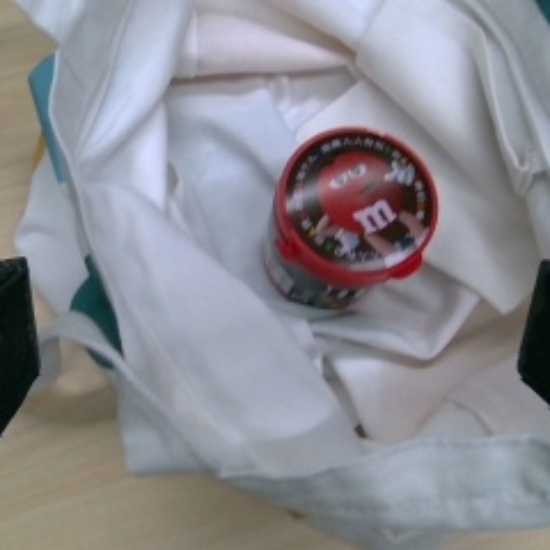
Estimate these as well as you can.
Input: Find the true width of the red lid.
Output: About 0.064 meters.
